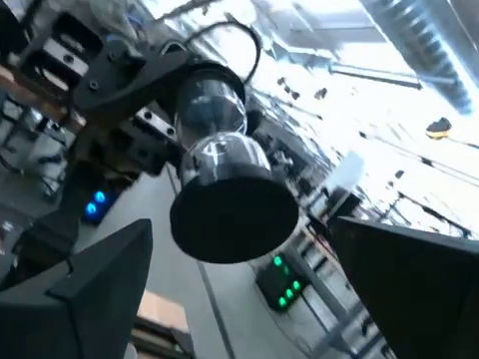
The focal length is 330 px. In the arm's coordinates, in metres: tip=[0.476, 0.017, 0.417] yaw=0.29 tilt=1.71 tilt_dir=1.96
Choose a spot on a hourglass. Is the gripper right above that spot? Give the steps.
Hourglass: pixel (220, 159)
Where the gripper would land: (247, 234)
Gap right in the picture ≈ -0.021 m
Gap up in the picture ≈ 0.009 m
Picture right, in the arm's axes = (cos(yaw), sin(yaw)) = (cos(0.29), sin(0.29)) = (0.958, 0.286)
Picture up, in the arm's axes = (-sin(yaw), cos(yaw)) = (-0.286, 0.958)
Move = gap right * picture right + gap up * picture up = -0.021 * (0.958, 0.286) + 0.009 * (-0.286, 0.958) = (-0.023, 0.003) m
New position = tip + move = (0.476, 0.017) + (-0.023, 0.003) = (0.453, 0.020) m
Length of the move = sqrt((-0.023)^2 + 0.003^2) = 0.023 m
Lined up (within 0.02 m)? 0.023 >= 0.02, so no
